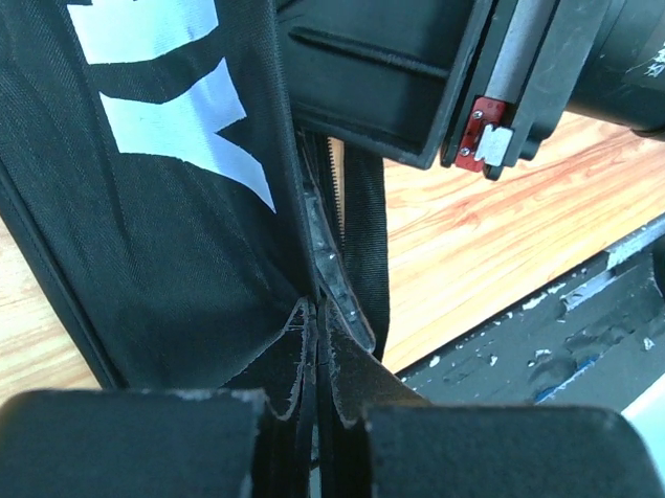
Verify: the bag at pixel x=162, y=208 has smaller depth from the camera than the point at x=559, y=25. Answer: No
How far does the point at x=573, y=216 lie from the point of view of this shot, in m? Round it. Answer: Approx. 0.28 m
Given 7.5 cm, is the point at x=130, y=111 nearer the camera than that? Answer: No
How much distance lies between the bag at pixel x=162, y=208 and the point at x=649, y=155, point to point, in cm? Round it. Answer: Approx. 33 cm
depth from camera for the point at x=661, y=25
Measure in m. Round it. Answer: Approx. 0.11 m
